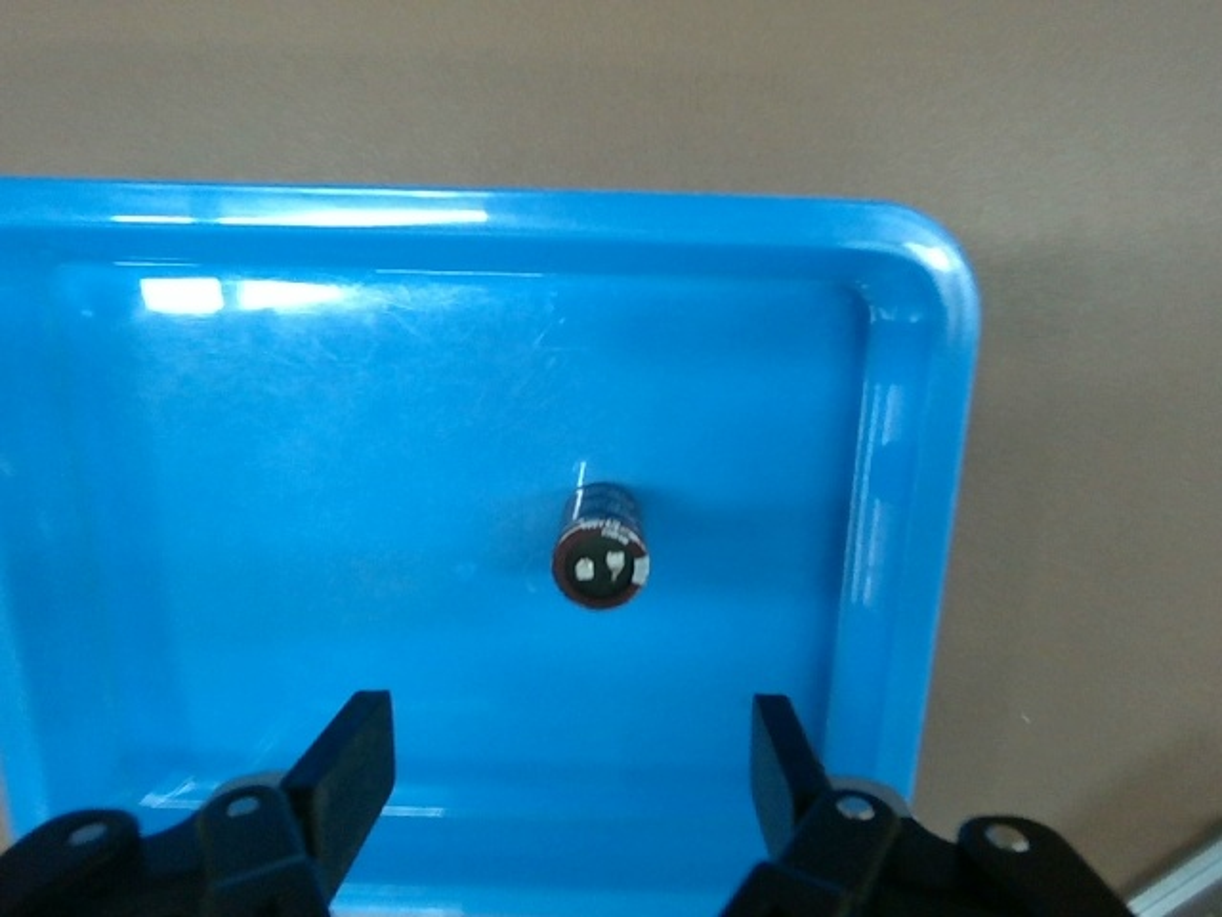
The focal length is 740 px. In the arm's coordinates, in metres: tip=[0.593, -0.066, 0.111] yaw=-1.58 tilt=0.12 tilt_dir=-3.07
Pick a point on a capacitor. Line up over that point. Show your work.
Capacitor: pixel (600, 558)
Spot straight below the gripper: (582, 617)
Gap right in the picture: about 0.006 m
Gap up in the picture: about 0.020 m
Picture right, in the arm's axes = (cos(yaw), sin(yaw)) = (cos(-1.58), sin(-1.58)) = (-0.009, -1.000)
Picture up, in the arm's axes = (-sin(yaw), cos(yaw)) = (1.000, -0.009)
Move = gap right * picture right + gap up * picture up = 0.006 * (-0.009, -1.000) + 0.020 * (1.000, -0.009) = (0.020, -0.006) m
New position = tip + move = (0.593, -0.066) + (0.020, -0.006) = (0.613, -0.072) m
Length of the move = sqrt(0.020^2 + (-0.006)^2) = 0.021 m
Lined up before the move (within 0.02 m)? 0.021 >= 0.02, so no
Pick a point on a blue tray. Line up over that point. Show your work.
Blue tray: pixel (308, 415)
Spot straight below the gripper: (582, 617)
Gap right in the picture: about -0.099 m
Gap up in the picture: about 0.060 m
Picture right, in the arm's axes = (cos(yaw), sin(yaw)) = (cos(-1.58), sin(-1.58)) = (-0.009, -1.000)
Picture up, in the arm's axes = (-sin(yaw), cos(yaw)) = (1.000, -0.009)
Move = gap right * picture right + gap up * picture up = -0.099 * (-0.009, -1.000) + 0.060 * (1.000, -0.009) = (0.061, 0.098) m
New position = tip + move = (0.593, -0.066) + (0.061, 0.098) = (0.654, 0.032) m
Length of the move = sqrt(0.061^2 + 0.098^2) = 0.115 m
Lined up before the move (within 0.02 m)? 0.115 >= 0.02, so no
